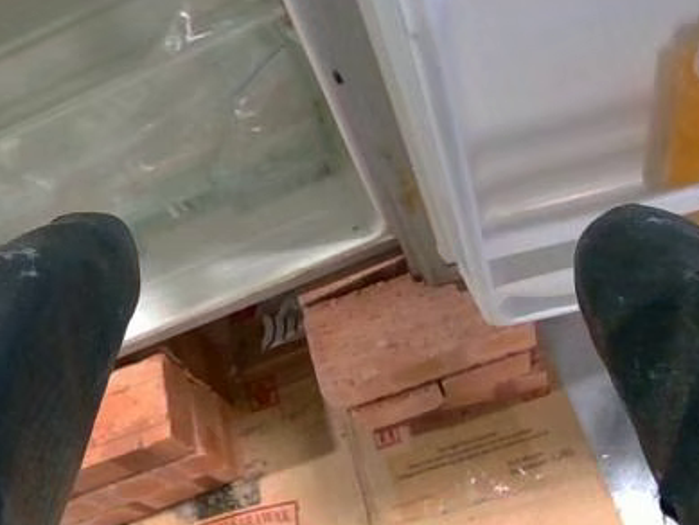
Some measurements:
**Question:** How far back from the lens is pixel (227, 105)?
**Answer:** I'd estimate 633 millimetres.

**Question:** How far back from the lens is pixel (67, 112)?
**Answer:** I'd estimate 584 millimetres.

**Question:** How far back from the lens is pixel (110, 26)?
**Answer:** I'd estimate 662 millimetres.

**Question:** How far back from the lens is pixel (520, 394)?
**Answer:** I'd estimate 830 millimetres.

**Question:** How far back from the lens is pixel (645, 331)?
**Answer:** I'd estimate 85 millimetres.

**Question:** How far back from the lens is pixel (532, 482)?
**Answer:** I'd estimate 804 millimetres.

